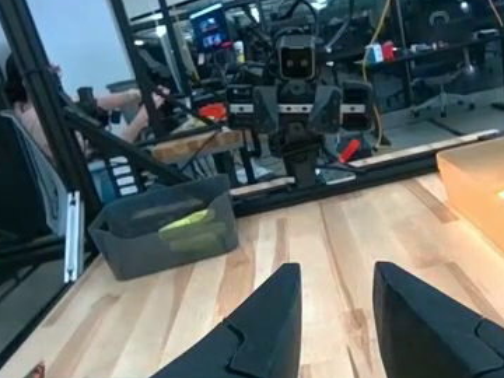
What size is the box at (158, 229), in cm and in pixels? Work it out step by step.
True size ≈ 18.2 cm
Edge pixels: (98, 246), (231, 209)
Apparent size = √((231 - 98)² + (246 - 209)²) = 138 px
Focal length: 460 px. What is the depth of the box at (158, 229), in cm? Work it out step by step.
Distance from the camera = focal length × true size / apparent size = 460 × 18.2 / 138 = 60.7 cm
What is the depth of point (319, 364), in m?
0.377
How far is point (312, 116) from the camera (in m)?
0.575
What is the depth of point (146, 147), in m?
1.809
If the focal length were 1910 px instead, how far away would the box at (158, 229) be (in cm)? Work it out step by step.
Distance from the camera = focal length × true size / apparent size = 1910 × 18.2 / 138 = 251.9 cm
